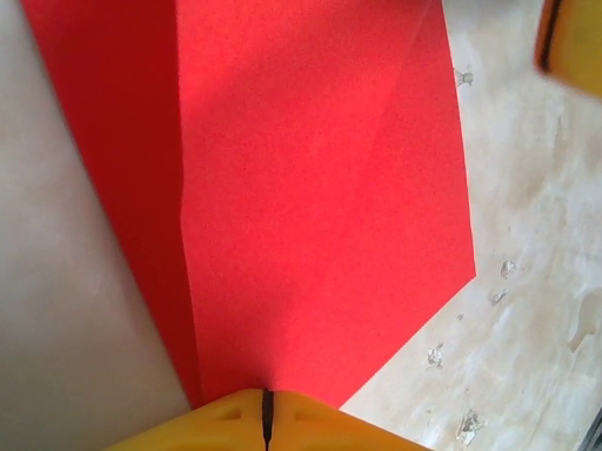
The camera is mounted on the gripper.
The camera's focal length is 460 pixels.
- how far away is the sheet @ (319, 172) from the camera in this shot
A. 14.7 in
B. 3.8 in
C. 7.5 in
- B.
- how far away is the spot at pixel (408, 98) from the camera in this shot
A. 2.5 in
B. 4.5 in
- B.
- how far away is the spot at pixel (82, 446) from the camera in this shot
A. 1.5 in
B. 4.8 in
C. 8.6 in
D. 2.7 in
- D.
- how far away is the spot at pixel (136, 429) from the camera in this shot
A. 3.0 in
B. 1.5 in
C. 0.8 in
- A.
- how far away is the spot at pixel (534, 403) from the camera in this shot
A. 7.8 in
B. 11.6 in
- A.
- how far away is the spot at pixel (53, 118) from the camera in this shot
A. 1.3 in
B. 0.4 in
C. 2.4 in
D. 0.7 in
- C.
